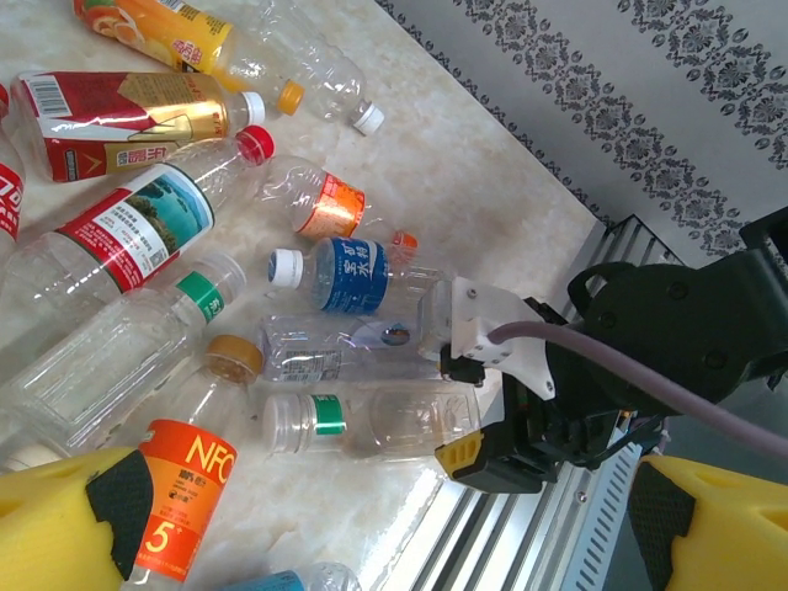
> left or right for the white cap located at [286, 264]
left
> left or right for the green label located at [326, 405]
left
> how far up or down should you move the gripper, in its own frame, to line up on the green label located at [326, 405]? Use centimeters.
down 14.3 centimeters
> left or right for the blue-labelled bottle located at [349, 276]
left
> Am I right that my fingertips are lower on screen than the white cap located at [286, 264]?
yes
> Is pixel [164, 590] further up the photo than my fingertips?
no
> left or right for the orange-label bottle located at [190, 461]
left
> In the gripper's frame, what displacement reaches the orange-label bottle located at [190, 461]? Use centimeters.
left 11.4 centimeters, down 13.3 centimeters, forward 13.8 centimeters
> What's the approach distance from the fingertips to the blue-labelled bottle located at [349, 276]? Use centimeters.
roughly 27.9 centimeters
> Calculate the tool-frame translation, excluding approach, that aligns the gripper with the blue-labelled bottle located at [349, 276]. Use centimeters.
left 3.2 centimeters, down 7.8 centimeters
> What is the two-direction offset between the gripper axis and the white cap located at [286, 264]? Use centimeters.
left 8.0 centimeters, down 6.8 centimeters
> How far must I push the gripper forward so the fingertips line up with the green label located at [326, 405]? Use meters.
roughly 0.203 meters
